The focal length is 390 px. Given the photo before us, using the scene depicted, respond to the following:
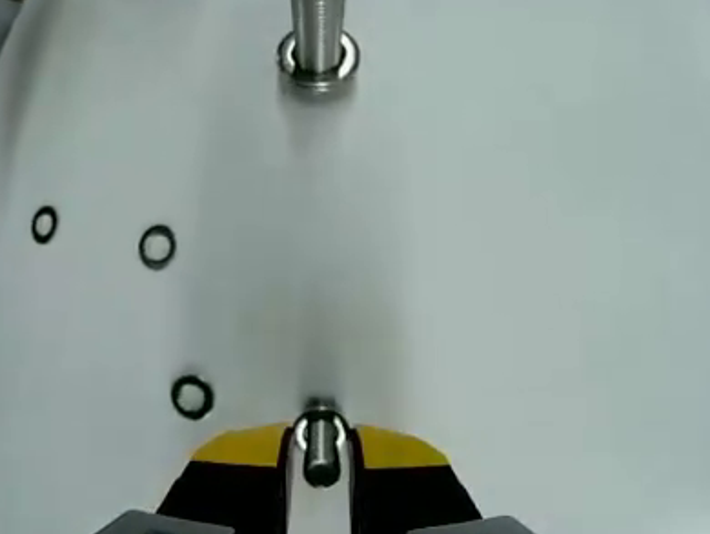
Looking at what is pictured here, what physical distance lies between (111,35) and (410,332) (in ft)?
0.744

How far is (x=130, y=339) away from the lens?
0.472ft

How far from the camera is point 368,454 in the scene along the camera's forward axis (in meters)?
0.091

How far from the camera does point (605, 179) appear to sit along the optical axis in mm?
176

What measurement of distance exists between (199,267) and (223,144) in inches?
2.18

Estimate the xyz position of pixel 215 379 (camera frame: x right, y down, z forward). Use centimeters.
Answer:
(-5.6, 4.7, 14.6)

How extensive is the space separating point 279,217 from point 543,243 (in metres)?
0.121

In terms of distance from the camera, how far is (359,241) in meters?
0.158

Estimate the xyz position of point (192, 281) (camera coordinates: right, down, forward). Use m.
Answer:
(-0.067, 0.006, 0.150)

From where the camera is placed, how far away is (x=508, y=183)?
0.168 metres

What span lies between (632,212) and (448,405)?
148 millimetres

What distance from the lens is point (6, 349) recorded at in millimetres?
135

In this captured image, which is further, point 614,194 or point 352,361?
point 614,194

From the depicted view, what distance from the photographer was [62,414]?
135 millimetres

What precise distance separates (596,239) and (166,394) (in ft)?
0.707

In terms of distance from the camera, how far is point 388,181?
163 mm

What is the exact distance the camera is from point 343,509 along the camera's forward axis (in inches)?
5.65

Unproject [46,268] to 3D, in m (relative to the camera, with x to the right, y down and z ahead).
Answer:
(-0.148, 0.002, 0.143)

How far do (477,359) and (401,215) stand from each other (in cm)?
7.0
